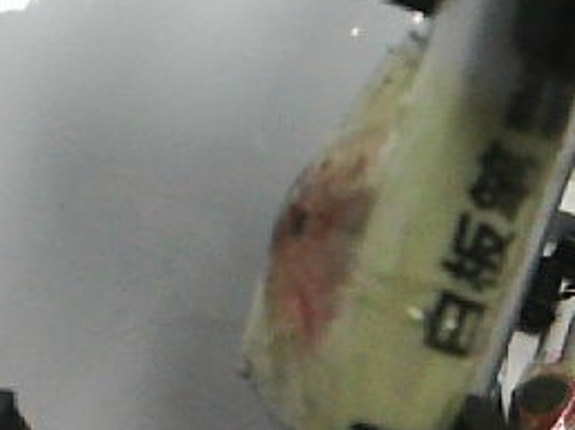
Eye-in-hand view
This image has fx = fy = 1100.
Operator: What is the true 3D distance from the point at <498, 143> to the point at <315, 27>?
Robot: That's roughly 18.7 cm.
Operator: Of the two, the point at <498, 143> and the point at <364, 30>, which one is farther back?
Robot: The point at <364, 30>, by depth.
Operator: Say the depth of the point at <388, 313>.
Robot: Estimated at 10.2 cm.
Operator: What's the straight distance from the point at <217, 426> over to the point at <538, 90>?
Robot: About 15.1 cm apart.
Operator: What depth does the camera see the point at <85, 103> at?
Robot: Somewhere near 22.5 cm.
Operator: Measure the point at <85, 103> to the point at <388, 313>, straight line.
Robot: 13.7 cm
